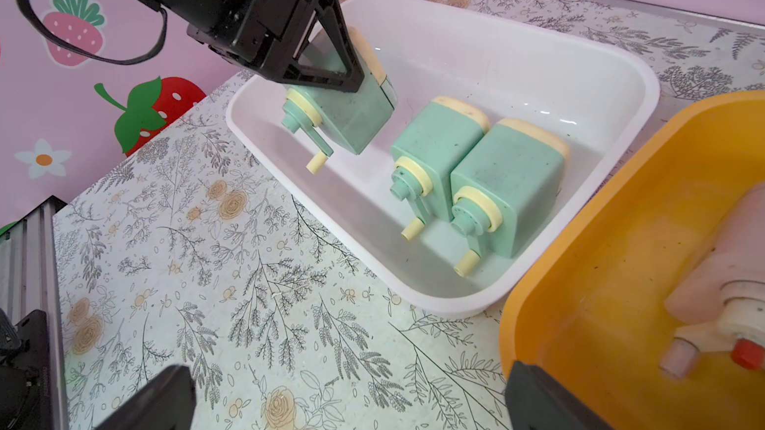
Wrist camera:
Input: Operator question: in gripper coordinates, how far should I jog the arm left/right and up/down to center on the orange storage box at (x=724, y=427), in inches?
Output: 8.2 inches to the right / 3.9 inches down
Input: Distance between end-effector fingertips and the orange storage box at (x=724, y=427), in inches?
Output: roughly 9.3 inches
